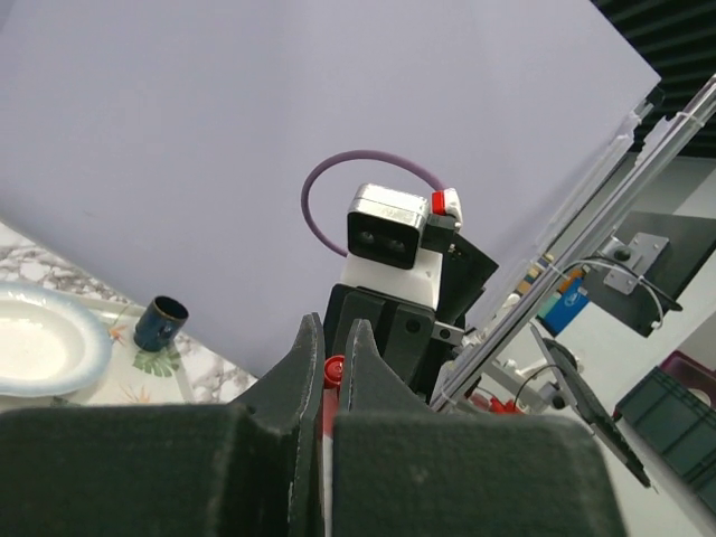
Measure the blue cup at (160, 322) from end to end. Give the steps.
Real size: about 9.4 cm
Endpoints: (142, 348), (176, 301)
Size in pixels = sqrt((176 - 142)^2 + (348 - 301)^2) = 58 px
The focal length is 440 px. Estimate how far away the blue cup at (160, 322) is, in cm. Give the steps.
Depth = focal length * real size / size in pixels = 440 * 9.4 / 58 = 71.3 cm
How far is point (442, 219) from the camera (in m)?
0.239
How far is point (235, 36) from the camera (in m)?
0.749
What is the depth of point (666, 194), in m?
3.115
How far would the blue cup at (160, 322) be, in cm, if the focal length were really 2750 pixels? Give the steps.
Depth = focal length * real size / size in pixels = 2750 * 9.4 / 58 = 445.7 cm
